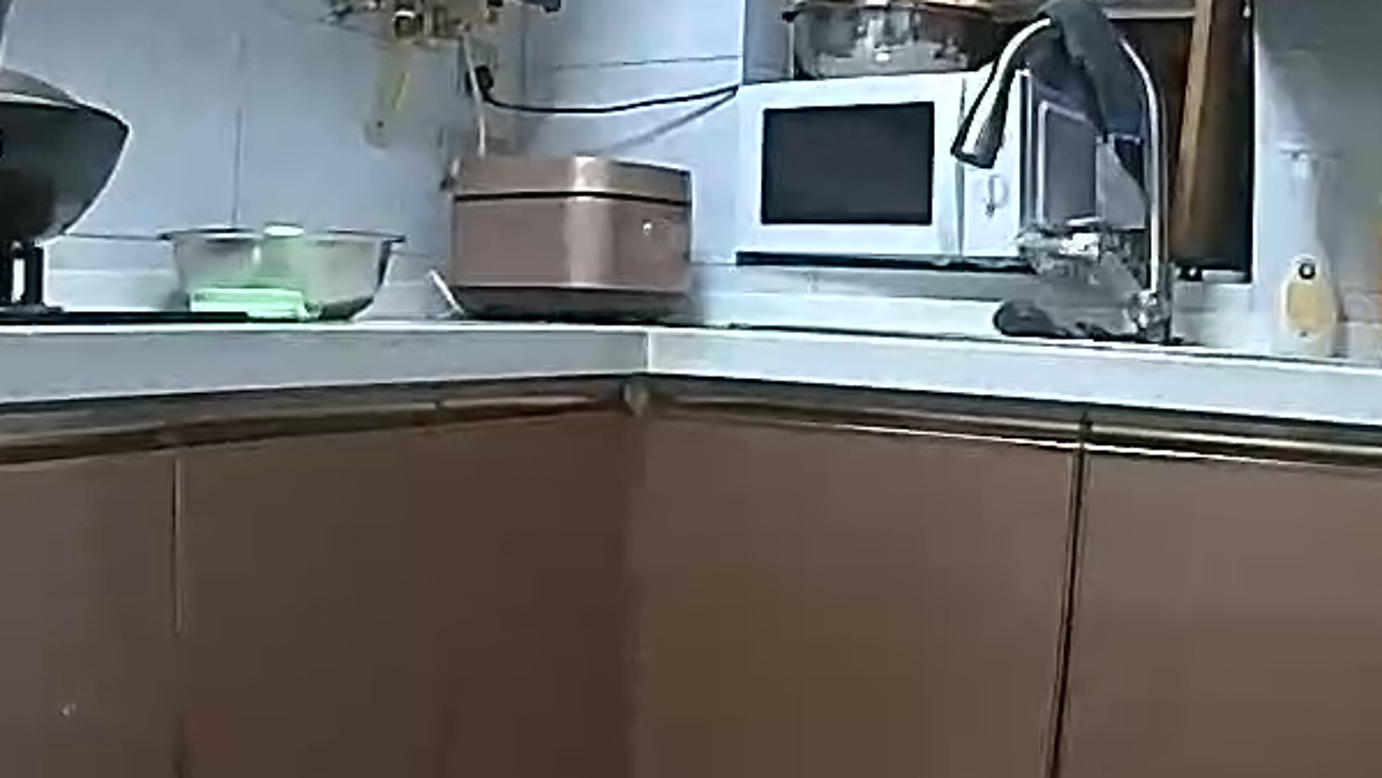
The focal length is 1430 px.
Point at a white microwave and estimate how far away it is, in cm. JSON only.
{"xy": [843, 169], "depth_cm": 185.3}
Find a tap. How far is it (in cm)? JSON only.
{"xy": [1085, 42], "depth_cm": 147.8}
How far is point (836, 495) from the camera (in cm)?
132.9
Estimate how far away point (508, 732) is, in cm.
127.3
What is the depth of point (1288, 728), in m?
1.12
